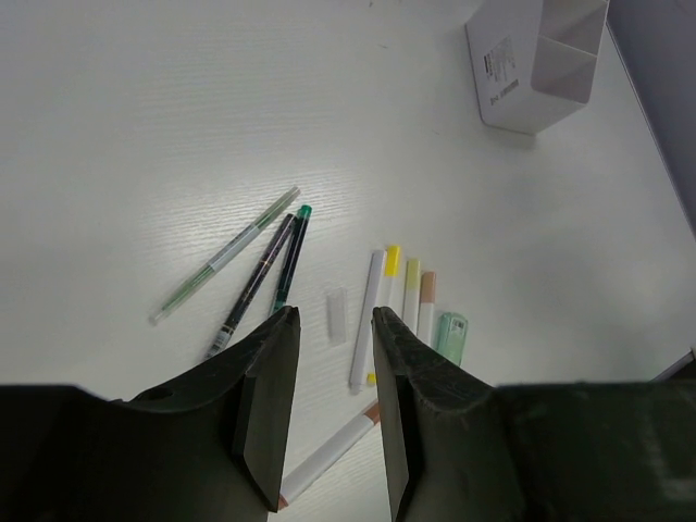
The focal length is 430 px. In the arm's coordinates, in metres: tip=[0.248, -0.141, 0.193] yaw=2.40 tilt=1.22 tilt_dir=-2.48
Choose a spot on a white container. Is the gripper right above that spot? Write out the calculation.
White container: pixel (533, 48)
Spot straight below the gripper: (236, 356)
Gap right in the picture ≈ 0.250 m
Gap up in the picture ≈ 0.300 m
Picture right, in the arm's axes = (cos(yaw), sin(yaw)) = (cos(2.40), sin(2.40)) = (-0.737, 0.675)
Picture up, in the arm's axes = (-sin(yaw), cos(yaw)) = (-0.675, -0.737)
Move = gap right × picture right + gap up × picture up = 0.250 × (-0.737, 0.675) + 0.300 × (-0.675, -0.737) = (-0.387, -0.052) m
Target = tip + move = (0.248, -0.141) + (-0.387, -0.052) = (-0.139, -0.193) m
Distance to move = √((-0.387)² + (-0.052)²) = 0.390 m
Lined up (within 0.02 m)? 0.390 ≥ 0.02, so no
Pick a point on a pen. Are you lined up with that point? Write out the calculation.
Pen: pixel (281, 234)
Spot straight below the gripper: (236, 356)
Gap right in the picture ≈ 0.027 m
Gap up in the picture ≈ 0.096 m
Picture right, in the arm's axes = (cos(yaw), sin(yaw)) = (cos(2.40), sin(2.40)) = (-0.737, 0.675)
Picture up, in the arm's axes = (-sin(yaw), cos(yaw)) = (-0.675, -0.737)
Move = gap right × picture right + gap up × picture up = 0.027 × (-0.737, 0.675) + 0.096 × (-0.675, -0.737) = (-0.085, -0.053) m
Target = tip + move = (0.248, -0.141) + (-0.085, -0.053) = (0.163, -0.194) m
Distance to move = √((-0.085)² + (-0.053)²) = 0.100 m
Lined up (within 0.02 m)? 0.100 ≥ 0.02, so no
